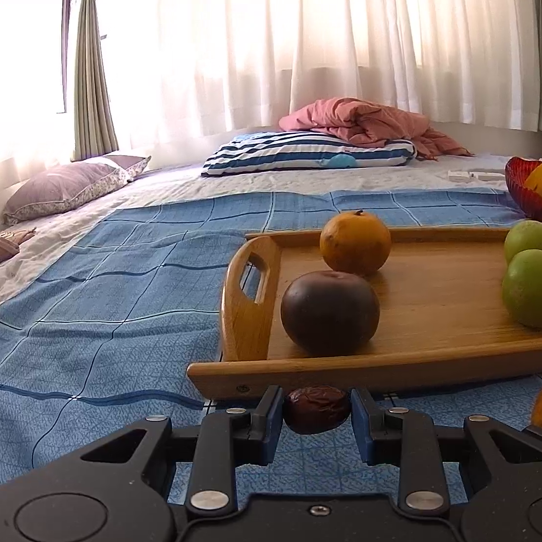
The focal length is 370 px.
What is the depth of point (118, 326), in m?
0.288
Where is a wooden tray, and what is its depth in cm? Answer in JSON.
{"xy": [444, 311], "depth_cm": 28.3}
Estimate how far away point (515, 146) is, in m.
1.600
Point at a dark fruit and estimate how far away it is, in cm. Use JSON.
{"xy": [330, 311], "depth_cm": 21.8}
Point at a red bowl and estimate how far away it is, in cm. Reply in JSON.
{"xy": [530, 195], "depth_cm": 50.6}
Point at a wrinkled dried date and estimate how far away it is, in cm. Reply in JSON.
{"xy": [316, 407], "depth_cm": 12.4}
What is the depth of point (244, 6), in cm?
121.2
